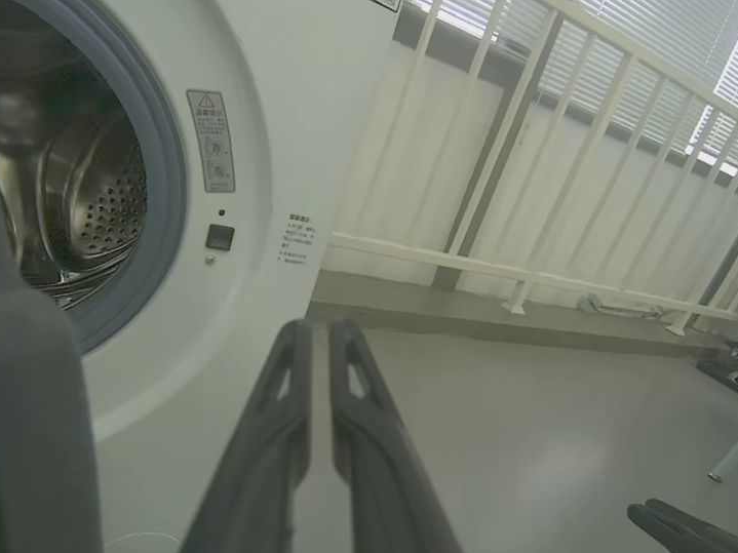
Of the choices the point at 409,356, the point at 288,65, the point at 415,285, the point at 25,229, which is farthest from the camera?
the point at 415,285

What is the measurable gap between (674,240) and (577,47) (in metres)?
1.063

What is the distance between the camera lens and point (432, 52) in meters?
1.438

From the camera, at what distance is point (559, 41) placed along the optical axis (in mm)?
1582

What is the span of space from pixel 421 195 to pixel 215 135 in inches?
49.66

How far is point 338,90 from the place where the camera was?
40.7 centimetres

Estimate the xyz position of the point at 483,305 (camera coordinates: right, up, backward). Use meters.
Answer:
(0.416, -0.109, -1.878)

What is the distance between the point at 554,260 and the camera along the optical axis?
77.37 inches

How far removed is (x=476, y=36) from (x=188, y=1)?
1300mm

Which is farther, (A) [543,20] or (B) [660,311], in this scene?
(B) [660,311]

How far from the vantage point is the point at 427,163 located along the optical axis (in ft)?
5.195

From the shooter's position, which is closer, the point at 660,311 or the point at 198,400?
the point at 198,400

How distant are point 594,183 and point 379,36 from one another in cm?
170.1

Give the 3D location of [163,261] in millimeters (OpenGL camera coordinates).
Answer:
(-173, 12, -414)

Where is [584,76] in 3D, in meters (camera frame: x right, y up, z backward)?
(0.695, 0.646, -1.676)

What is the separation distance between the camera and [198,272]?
0.435 m

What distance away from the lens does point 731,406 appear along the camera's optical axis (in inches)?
78.69

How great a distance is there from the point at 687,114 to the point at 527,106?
78.7 centimetres

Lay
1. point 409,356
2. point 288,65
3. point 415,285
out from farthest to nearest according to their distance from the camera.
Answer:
point 415,285 → point 409,356 → point 288,65

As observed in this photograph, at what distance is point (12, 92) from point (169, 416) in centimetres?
46.1

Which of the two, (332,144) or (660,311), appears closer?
(332,144)

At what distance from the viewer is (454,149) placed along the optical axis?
1.599 metres

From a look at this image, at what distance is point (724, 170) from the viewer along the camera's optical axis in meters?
2.179
